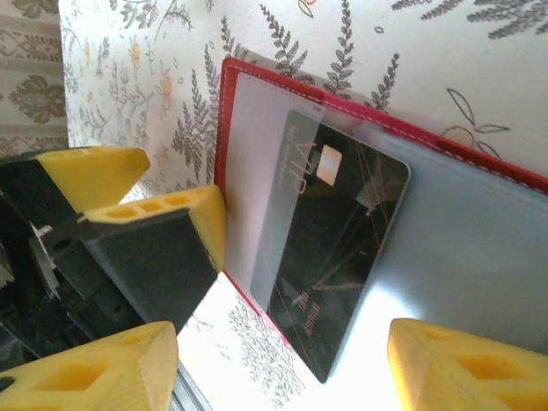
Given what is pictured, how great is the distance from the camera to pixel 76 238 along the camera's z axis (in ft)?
0.38

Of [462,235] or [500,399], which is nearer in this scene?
[500,399]

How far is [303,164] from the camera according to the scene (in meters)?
0.12

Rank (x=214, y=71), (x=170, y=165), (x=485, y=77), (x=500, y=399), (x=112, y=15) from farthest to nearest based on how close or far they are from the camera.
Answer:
1. (x=112, y=15)
2. (x=170, y=165)
3. (x=214, y=71)
4. (x=485, y=77)
5. (x=500, y=399)

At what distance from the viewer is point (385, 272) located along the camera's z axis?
0.10 m

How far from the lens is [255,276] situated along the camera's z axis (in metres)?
0.16

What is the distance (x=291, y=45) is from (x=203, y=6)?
0.07 metres

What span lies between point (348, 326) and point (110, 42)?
0.29m

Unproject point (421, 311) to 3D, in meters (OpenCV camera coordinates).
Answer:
(0.042, 0.030, 0.097)

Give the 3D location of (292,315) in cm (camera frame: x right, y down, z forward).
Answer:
(0.8, 4.6, 14.3)

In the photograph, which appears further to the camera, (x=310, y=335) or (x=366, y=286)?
(x=310, y=335)

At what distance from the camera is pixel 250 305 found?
17.2 cm

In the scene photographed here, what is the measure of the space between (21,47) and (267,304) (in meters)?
0.53

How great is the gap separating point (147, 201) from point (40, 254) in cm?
5.6

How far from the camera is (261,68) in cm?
13.7

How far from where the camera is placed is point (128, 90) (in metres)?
0.27

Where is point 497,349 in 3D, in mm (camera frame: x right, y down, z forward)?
(47, 30, 71)

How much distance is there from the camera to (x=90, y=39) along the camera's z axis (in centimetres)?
33.4

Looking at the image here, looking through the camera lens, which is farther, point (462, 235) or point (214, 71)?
point (214, 71)

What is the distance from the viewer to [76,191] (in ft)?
0.70

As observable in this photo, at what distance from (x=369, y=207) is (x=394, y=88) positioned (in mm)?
35

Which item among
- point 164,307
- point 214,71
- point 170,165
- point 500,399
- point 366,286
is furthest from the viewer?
point 170,165

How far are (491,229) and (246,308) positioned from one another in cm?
12.8
